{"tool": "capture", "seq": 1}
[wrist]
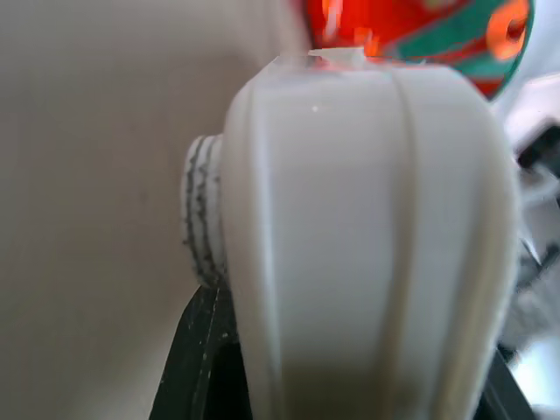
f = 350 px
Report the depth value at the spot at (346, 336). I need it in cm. 5.4 cm
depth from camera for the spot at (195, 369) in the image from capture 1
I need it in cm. 5.8 cm
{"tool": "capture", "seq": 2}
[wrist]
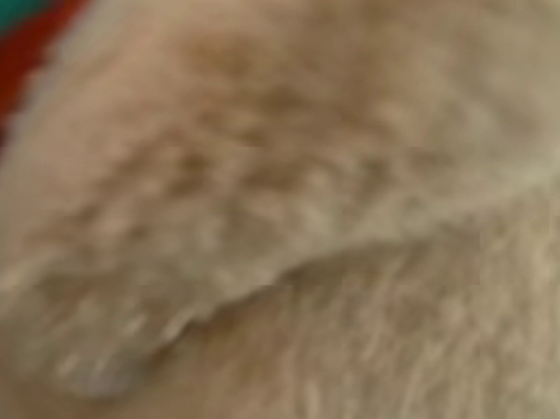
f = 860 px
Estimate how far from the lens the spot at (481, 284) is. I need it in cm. 6.2 cm
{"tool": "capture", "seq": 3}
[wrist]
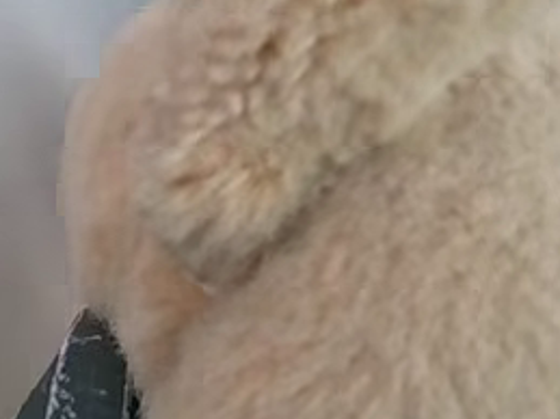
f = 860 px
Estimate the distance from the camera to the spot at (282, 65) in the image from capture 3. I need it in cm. 6.2 cm
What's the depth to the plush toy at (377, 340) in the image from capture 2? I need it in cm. 6.0 cm
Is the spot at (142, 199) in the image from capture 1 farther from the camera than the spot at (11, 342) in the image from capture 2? yes
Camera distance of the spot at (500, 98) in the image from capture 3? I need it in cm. 6.5 cm
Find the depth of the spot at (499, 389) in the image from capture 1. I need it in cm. 5.7 cm
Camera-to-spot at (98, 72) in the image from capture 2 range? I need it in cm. 6.1 cm
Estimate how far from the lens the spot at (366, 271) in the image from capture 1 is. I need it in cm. 5.3 cm
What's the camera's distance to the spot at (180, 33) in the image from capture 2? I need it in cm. 5.9 cm
